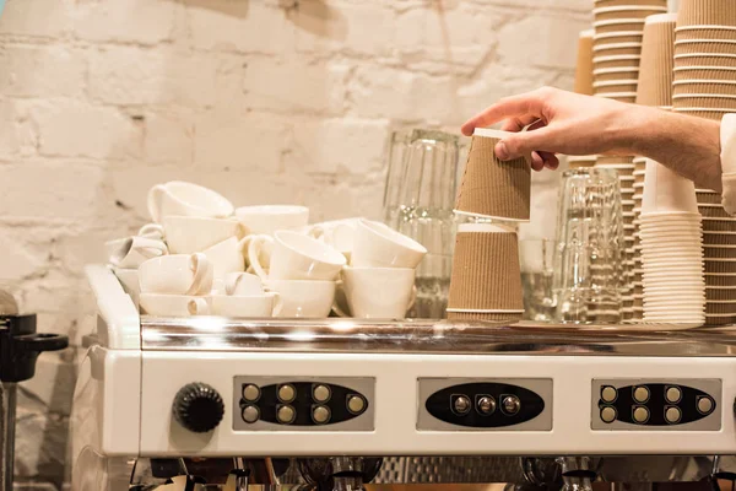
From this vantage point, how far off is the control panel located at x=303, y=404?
I'd estimate 1.20 metres.
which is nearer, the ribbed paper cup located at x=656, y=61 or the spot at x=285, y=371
Going with the spot at x=285, y=371.
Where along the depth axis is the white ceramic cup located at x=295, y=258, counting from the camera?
1.39 metres.
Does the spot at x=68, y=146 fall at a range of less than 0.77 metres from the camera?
No
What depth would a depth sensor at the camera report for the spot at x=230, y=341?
About 1.20 metres.
